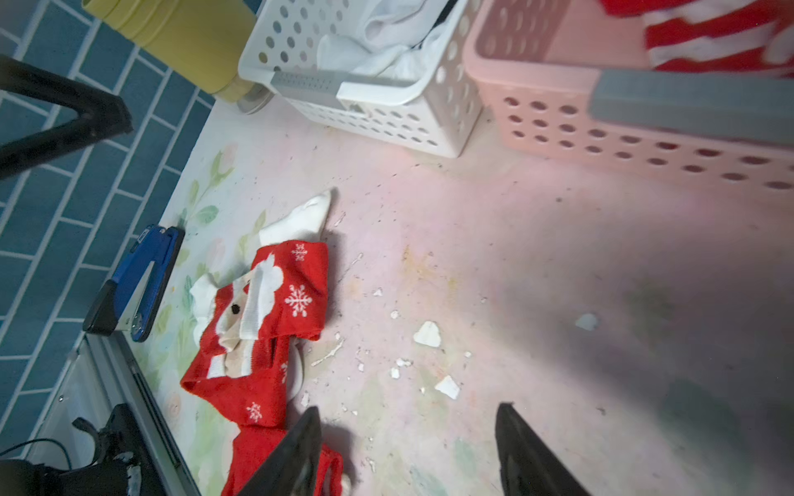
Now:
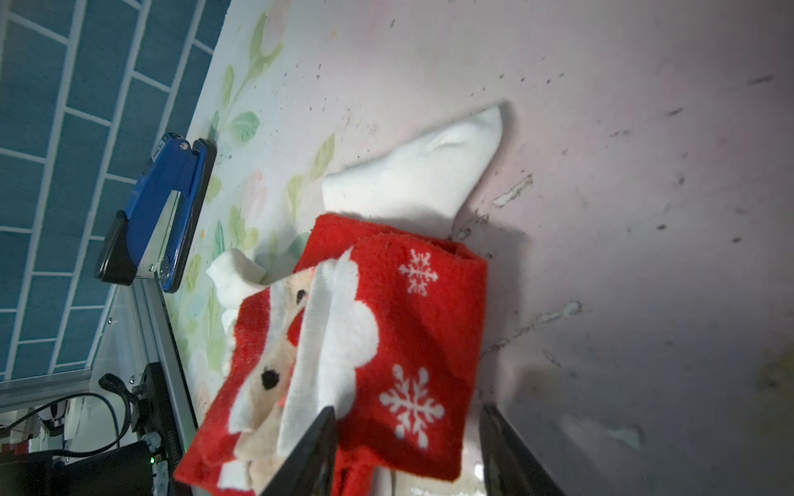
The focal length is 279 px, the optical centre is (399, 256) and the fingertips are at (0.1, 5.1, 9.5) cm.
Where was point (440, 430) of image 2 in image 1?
[311, 307]
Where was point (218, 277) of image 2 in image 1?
[198, 290]
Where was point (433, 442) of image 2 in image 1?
[308, 313]
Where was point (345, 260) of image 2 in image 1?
[270, 255]
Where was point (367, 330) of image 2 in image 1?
[278, 275]
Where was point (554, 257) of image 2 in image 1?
[353, 240]
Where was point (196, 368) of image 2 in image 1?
[166, 385]
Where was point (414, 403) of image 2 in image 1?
[299, 299]
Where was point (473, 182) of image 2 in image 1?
[323, 218]
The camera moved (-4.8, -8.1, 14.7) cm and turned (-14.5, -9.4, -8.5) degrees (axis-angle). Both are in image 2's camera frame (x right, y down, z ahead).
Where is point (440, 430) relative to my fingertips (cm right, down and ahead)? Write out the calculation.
Match in image 1: (311, 307)
Lens distortion: small
With the camera's turn undone = (311, 307) rotated by (14.5, 9.4, 8.5) degrees = (359, 226)
Disparity in y = 226 - 430 = -204 px
Pixels from centre = 226 - 256 = -30 px
Depth = (focal length * move down - pixels from centre * move ahead) / disparity = (279 * (-8.1) - (-30) * 14.7) / (-204) = (-2259.9 - (-441)) / (-204) = -1818.9 / (-204) = 8.9 cm
Right of the camera ≈ 1.3 cm
Down from the camera ≈ 5.2 cm
Offset = (right, down, depth) - fingertips = (1.3, 5.2, 8.9) - (0.1, 5.1, 9.5) = (1.2, 0.1, -0.6) cm
Between the fingers? yes
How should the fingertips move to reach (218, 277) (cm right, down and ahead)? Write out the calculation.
Match in image 1: (198, 290)
Lens distortion: small
With the camera's turn undone = (198, 290) rotated by (14.5, 9.4, 8.5) degrees = (261, 195)
Disparity in y = 195 - 277 = -82 px
Pixels from centre = 195 - 256 = -61 px
Depth = (focal length * move down - pixels from centre * move ahead) / disparity = (279 * (-8.1) - (-61) * 14.7) / (-82) = (-2259.9 - (-896.7)) / (-82) = -1363.2 / (-82) = 16.6 cm
Right of the camera = (x - centre x) * depth / focal length = (218 - 399) * 16.6 / 279 = -10.8 cm
Down from the camera = (y - centre y) * depth / focal length = (277 - 256) * 16.6 / 279 = 1.2 cm
Offset = (right, down, depth) - fingertips = (-10.8, 1.2, 16.6) - (0.1, 5.1, 9.5) = (-10.9, -3.9, 7.1) cm
Between the fingers? no
